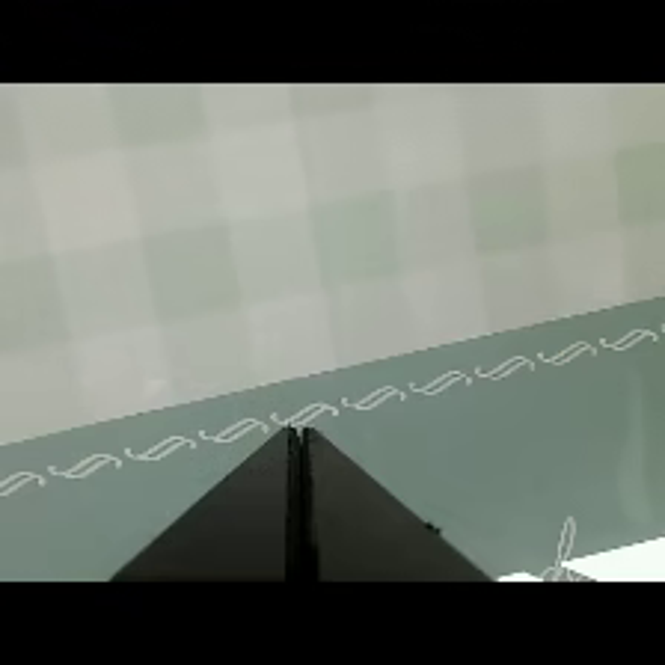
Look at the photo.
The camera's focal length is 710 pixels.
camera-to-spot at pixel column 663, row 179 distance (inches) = 14.2
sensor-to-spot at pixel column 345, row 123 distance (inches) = 12.9
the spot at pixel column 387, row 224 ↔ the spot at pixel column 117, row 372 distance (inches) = 5.6
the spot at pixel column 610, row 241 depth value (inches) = 14.2
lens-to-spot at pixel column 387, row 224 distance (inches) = 13.3
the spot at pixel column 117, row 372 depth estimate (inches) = 12.7
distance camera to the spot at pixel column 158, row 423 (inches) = 13.0
